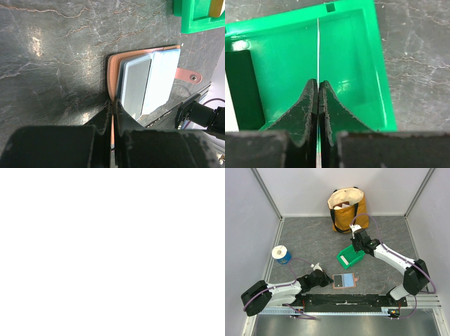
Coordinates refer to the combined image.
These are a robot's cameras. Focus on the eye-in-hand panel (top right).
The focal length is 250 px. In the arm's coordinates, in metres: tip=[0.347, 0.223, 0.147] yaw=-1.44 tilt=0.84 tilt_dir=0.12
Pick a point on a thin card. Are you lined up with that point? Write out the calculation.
Thin card: at (318, 42)
Going straight down, the gripper lands at: (316, 67)
Offset right in the picture ~ 0.002 m
Offset up in the picture ~ 0.027 m
Picture right, in the arm's axes = (cos(yaw), sin(yaw)) = (cos(-1.44), sin(-1.44)) = (0.130, -0.991)
Picture up, in the arm's axes = (-sin(yaw), cos(yaw)) = (0.991, 0.130)
Move = offset right * picture right + offset up * picture up = 0.002 * (0.130, -0.991) + 0.027 * (0.991, 0.130) = (0.027, 0.002) m
New position = tip + move = (0.347, 0.223) + (0.027, 0.002) = (0.374, 0.225) m
Length of the move = sqrt(0.027**2 + 0.002**2) = 0.027 m
Lined up (within 0.02 m)? 0.027 >= 0.02, so no
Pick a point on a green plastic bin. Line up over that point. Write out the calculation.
Green plastic bin: at (352, 68)
Going straight down, the gripper lands at: (316, 67)
Offset right in the picture ~ 0.039 m
Offset up in the picture ~ -0.002 m
Picture right, in the arm's axes = (cos(yaw), sin(yaw)) = (cos(-1.44), sin(-1.44)) = (0.130, -0.991)
Picture up, in the arm's axes = (-sin(yaw), cos(yaw)) = (0.991, 0.130)
Move = offset right * picture right + offset up * picture up = 0.039 * (0.130, -0.991) + (-0.002) * (0.991, 0.130) = (0.003, -0.039) m
New position = tip + move = (0.347, 0.223) + (0.003, -0.039) = (0.350, 0.184) m
Length of the move = sqrt(0.003**2 + (-0.039)**2) = 0.039 m
Lined up already (within 0.02 m)? 0.039 >= 0.02, so no
